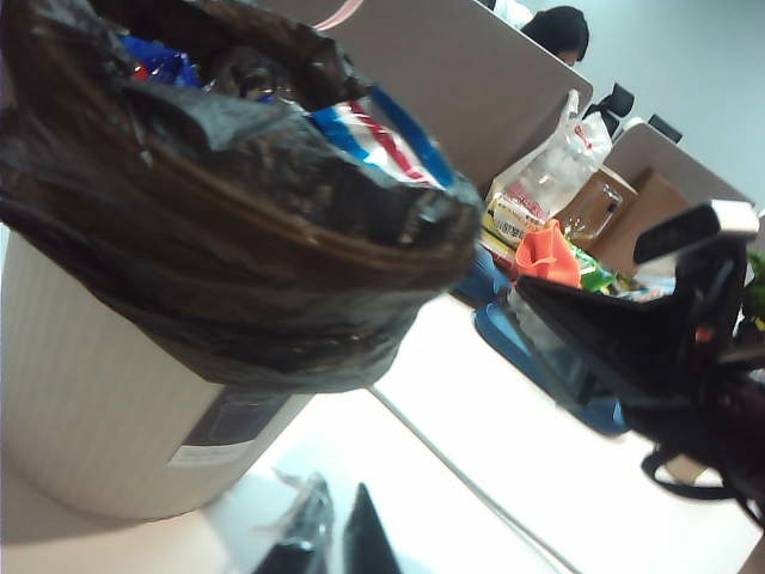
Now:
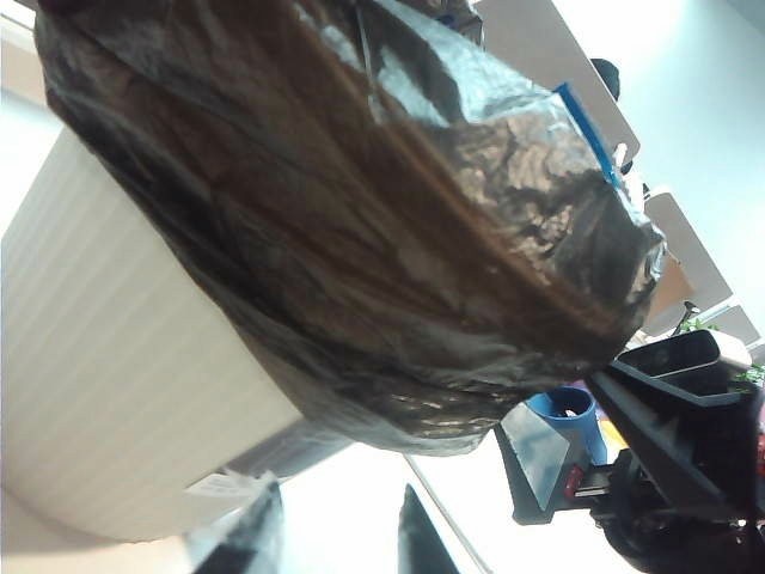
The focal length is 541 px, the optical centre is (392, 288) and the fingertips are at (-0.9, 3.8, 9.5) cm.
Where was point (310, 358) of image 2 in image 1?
[188, 335]
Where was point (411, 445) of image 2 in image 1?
[301, 385]
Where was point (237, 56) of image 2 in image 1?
[64, 149]
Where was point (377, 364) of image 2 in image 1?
[233, 327]
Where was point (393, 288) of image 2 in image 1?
[217, 271]
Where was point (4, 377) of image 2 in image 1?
[6, 397]
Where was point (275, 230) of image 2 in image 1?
[132, 252]
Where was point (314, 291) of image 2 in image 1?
[171, 286]
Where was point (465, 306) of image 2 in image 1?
[266, 271]
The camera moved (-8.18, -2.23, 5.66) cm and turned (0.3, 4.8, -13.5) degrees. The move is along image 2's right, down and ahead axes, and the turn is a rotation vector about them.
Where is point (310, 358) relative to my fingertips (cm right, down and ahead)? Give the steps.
Same point in image 1: (188, 335)
Lens distortion: small
Without the rotation = (188, 335) rotated by (-0.3, -4.8, 13.5) degrees = (129, 283)
Parallax in x = 129 − 310 = -181 px
Pixels from centre = 129 − 392 = -263 px
Depth = (focal length × move right − pixels from centre × move ahead) / parallax = (541 × (-8.18) − (-263) × 5.66) / (-181) = (-4425.38 − (-1488.58)) / (-181) = -2936.8 / (-181) = 16.2 cm
Right of the camera = (x − centre x) × depth / focal length = (310 − 392) × 16.2 / 541 = -2.5 cm
Down from the camera = (y − centre y) × depth / focal length = (358 − 288) × 16.2 / 541 = 2.1 cm
Offset = (right, down, depth) − fingertips = (-2.5, 2.1, 16.2) − (-0.9, 3.8, 9.5) = (-1.6, -1.7, 6.7) cm
Between the fingers? no
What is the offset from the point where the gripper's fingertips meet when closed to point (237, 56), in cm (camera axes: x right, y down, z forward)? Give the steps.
Same point in image 1: (64, 149)
Lens distortion: small
Without the rotation = (64, 149) rotated by (-0.3, -4.8, 13.5) degrees = (44, 63)
Parallax in x = 44 − 237 = -193 px
Pixels from centre = 44 − 392 = -348 px
Depth = (focal length × move right − pixels from centre × move ahead) / parallax = (541 × (-8.18) − (-348) × 5.66) / (-193) = (-4425.38 − (-1969.68)) / (-193) = -2455.7 / (-193) = 12.7 cm
Right of the camera = (x − centre x) × depth / focal length = (237 − 392) × 12.7 / 541 = -3.6 cm
Down from the camera = (y − centre y) × depth / focal length = (56 − 288) × 12.7 / 541 = -5.4 cm
Offset = (right, down, depth) − fingertips = (-3.6, -5.4, 12.7) − (-0.9, 3.8, 9.5) = (-2.7, -9.2, 3.2) cm
Between the fingers? no
